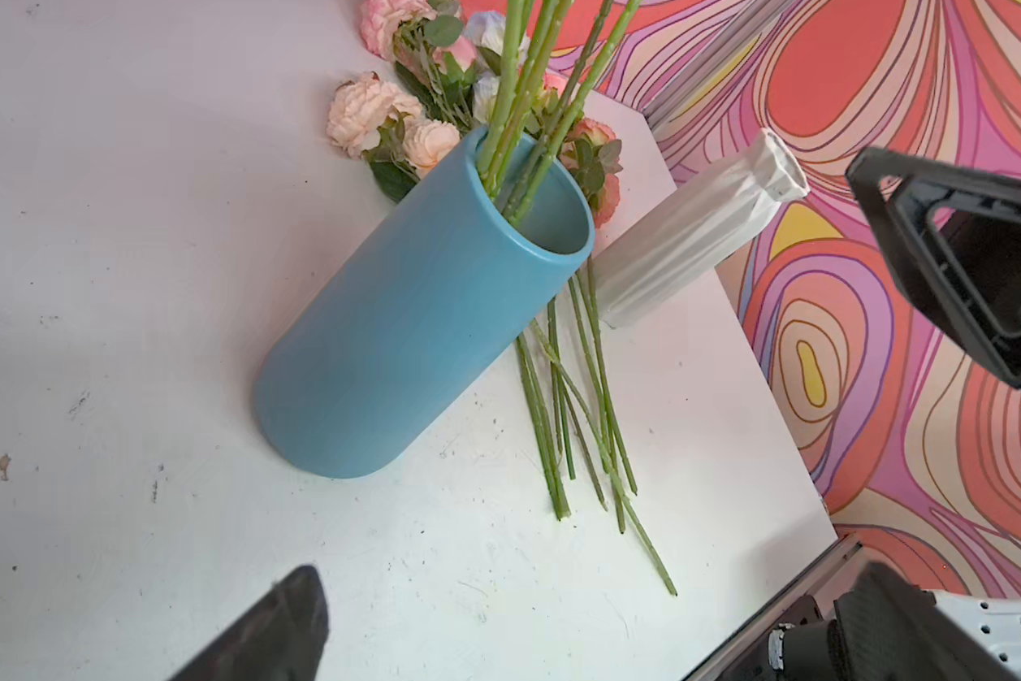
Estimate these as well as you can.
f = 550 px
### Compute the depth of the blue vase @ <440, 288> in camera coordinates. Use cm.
Around 22.7 cm.

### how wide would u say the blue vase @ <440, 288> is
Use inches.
Around 3.1 in.

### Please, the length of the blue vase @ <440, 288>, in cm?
Around 21.7 cm.

